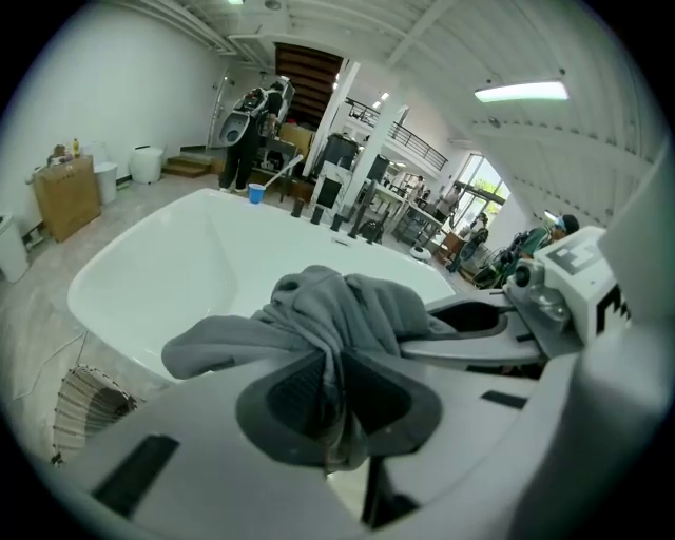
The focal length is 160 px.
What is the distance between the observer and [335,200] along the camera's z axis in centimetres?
233.2

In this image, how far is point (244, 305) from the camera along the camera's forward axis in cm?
74.5

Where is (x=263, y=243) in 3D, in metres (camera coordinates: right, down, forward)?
(-0.353, -0.133, 0.718)

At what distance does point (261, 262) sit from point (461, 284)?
3.884 metres

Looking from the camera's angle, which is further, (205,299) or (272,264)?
(272,264)

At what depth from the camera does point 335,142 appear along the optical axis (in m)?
2.322

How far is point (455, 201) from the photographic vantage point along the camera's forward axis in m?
3.658

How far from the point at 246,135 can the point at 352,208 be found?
1930 mm

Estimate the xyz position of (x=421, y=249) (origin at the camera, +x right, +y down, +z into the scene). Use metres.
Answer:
(1.549, -0.391, 2.696)

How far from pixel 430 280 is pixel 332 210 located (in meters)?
1.922

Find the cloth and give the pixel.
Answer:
(338, 316)

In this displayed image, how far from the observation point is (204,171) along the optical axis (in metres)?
2.013

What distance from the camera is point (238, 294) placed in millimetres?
765

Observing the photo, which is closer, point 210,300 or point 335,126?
point 210,300

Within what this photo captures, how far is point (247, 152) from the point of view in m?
1.596

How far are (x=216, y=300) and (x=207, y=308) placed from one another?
0.066 metres

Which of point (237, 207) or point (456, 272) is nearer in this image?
point (237, 207)

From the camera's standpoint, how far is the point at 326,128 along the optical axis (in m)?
2.396
